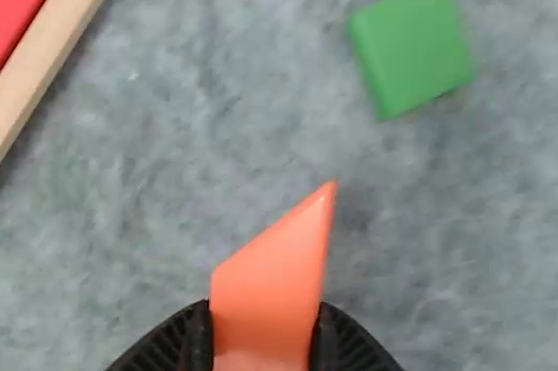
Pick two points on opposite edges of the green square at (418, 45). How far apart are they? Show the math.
Real span ≈ 3.7 cm
Opposite edges: (359, 67), (463, 29)
Span in the image = √((463 - 359)² + (67 - 29)²) = 111 px
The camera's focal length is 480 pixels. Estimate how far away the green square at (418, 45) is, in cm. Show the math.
Distance from the camera = focal length × real span / span in the image = 480 × 3.7 / 111 = 16.0 cm
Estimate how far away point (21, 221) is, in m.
0.149
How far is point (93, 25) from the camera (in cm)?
14.6
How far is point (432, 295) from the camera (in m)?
0.181
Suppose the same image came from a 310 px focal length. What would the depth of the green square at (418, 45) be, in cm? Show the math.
Distance from the camera = focal length × real span / span in the image = 310 × 3.7 / 111 = 10.3 cm
